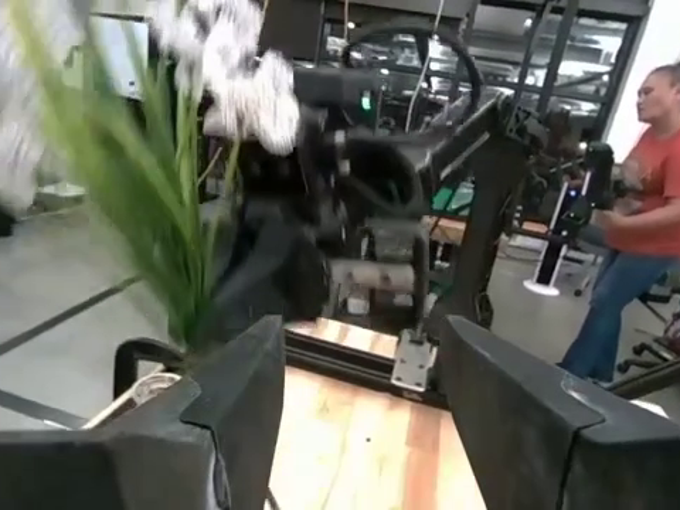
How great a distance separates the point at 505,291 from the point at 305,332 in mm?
3171

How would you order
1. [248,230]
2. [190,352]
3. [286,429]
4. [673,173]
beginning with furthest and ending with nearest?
[673,173], [286,429], [248,230], [190,352]

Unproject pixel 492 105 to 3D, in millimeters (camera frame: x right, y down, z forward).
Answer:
(157, -155, 483)

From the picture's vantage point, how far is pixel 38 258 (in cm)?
272.9

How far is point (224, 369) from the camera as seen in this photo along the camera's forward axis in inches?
3.03

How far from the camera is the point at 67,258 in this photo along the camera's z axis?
2.802 m

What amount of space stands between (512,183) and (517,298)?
3190 millimetres

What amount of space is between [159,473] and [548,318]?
3551mm

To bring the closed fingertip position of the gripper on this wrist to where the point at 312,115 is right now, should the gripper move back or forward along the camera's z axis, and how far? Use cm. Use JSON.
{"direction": "forward", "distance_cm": 15.2}

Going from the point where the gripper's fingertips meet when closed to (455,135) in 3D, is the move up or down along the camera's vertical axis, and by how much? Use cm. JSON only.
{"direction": "up", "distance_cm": 13.5}

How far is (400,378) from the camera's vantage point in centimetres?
67.5

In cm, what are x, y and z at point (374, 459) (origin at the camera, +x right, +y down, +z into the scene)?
(4.0, 23.9, 53.4)

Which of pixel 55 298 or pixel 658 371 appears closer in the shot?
pixel 658 371

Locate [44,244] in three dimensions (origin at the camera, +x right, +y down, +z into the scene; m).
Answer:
(-1.962, -0.070, 2.947)

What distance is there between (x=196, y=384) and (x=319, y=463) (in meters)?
0.490

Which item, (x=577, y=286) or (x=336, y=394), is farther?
(x=577, y=286)

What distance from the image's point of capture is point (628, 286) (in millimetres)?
2032

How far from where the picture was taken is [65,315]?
2.195 metres

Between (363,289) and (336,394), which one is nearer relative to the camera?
(363,289)

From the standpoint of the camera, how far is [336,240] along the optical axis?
26.0 cm

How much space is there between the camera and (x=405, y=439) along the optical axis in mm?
577

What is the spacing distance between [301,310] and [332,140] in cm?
10.1

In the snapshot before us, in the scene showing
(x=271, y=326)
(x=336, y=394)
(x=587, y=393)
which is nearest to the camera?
(x=587, y=393)

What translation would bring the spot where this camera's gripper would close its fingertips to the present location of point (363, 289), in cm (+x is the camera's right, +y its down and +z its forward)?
(0.8, 0.0, 16.0)

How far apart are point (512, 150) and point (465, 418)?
1.690 feet

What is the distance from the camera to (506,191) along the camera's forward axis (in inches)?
22.20

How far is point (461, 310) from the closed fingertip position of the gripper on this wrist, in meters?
0.545
